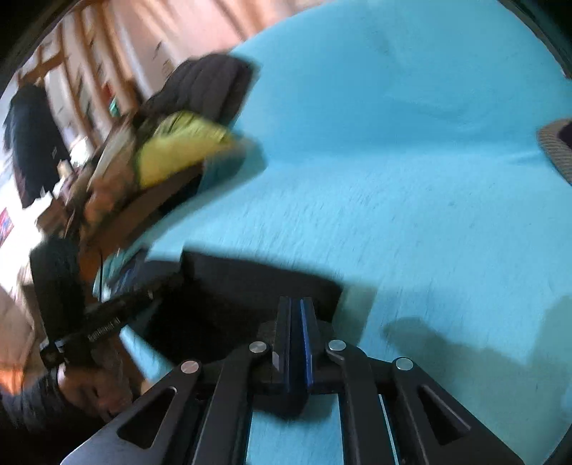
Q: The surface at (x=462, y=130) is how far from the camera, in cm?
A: 32.9
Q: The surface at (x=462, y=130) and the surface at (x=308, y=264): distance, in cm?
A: 46.4
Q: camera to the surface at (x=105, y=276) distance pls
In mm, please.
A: 459
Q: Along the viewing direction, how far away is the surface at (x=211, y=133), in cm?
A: 58.2
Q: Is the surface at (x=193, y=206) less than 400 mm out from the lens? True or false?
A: False
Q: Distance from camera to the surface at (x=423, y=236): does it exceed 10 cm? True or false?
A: True
